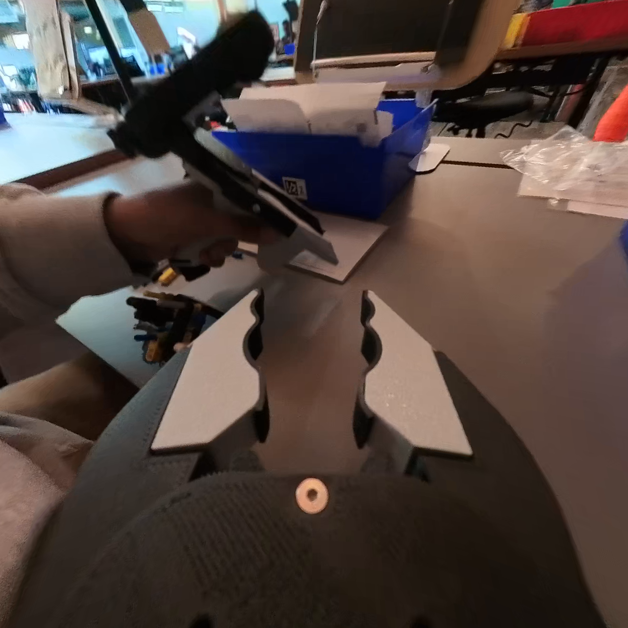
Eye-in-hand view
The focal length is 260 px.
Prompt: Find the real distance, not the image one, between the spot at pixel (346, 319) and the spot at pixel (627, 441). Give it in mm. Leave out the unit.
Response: 194

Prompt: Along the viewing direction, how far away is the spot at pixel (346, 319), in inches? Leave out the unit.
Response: 9.8

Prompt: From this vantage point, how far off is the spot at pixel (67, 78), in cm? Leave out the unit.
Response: 90.9

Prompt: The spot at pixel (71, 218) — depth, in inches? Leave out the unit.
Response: 7.6

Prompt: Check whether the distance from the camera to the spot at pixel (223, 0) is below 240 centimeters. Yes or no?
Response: No

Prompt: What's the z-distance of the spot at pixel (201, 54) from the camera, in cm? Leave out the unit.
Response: 16.2

